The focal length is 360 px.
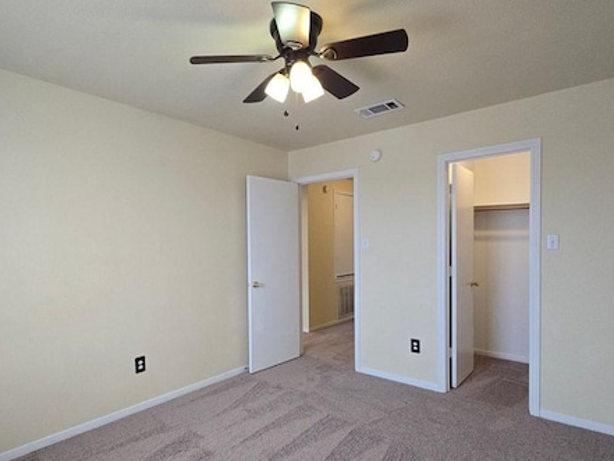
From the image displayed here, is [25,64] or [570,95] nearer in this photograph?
[25,64]

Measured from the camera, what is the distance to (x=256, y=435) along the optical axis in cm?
234

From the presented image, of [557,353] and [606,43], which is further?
[557,353]

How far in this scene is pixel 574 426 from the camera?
8.66ft

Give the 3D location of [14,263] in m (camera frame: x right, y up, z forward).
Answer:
(-1.84, -0.21, 2.05)

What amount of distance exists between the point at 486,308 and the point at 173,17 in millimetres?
4195

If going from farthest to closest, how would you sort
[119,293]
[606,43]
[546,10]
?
[119,293] → [606,43] → [546,10]

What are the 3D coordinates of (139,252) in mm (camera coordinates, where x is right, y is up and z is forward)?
(-1356, -185, 2735)

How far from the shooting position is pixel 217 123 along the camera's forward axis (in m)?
3.17

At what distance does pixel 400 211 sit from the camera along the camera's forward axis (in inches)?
137

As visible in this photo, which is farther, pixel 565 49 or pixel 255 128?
pixel 255 128

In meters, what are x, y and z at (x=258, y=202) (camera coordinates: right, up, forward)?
(-0.53, 0.27, 3.66)

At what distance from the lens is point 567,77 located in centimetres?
258

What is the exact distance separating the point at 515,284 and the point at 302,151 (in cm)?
278

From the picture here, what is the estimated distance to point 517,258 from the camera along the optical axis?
163 inches

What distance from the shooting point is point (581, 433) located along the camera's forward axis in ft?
8.35

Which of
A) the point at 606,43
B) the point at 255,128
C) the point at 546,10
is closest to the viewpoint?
the point at 546,10

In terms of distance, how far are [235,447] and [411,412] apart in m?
1.39

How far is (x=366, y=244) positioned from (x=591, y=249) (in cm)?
168

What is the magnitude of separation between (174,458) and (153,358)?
36.5 inches

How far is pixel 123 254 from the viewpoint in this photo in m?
2.63

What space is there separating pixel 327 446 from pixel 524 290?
294cm

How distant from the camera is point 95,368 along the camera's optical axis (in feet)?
7.88
